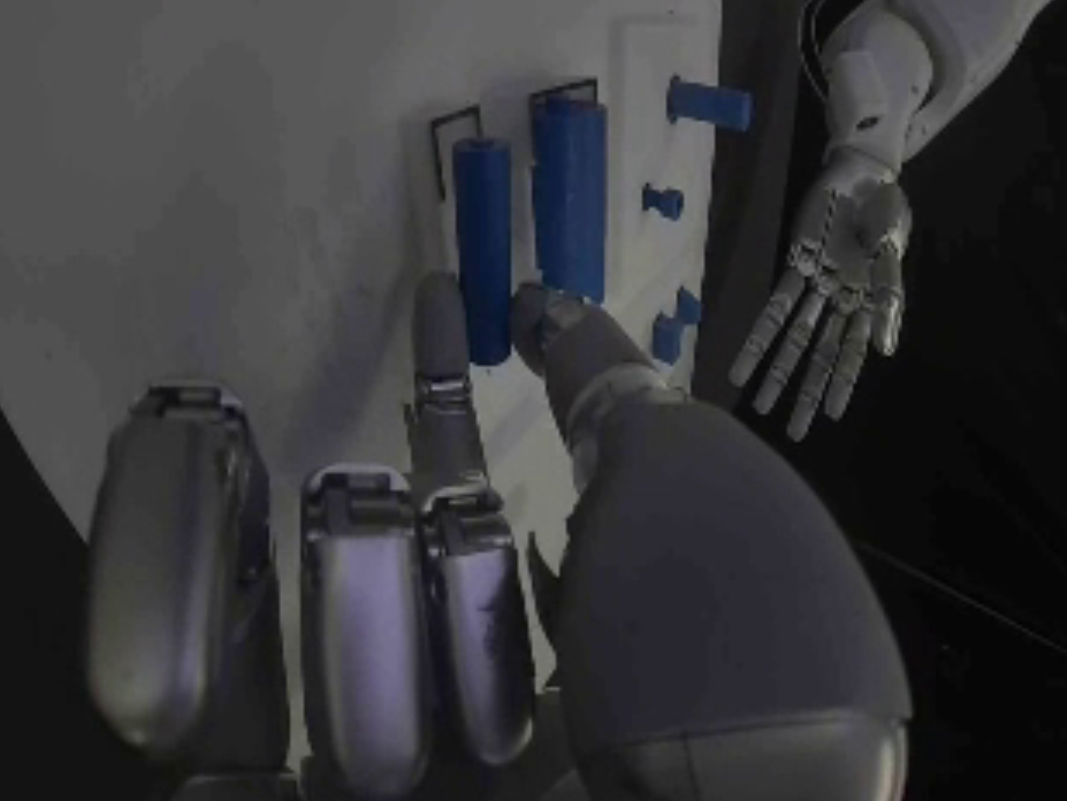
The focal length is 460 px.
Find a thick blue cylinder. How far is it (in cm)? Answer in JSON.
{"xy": [568, 136], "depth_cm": 14.2}
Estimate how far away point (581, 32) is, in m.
0.171
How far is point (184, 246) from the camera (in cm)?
8.7
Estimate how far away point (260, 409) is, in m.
0.116
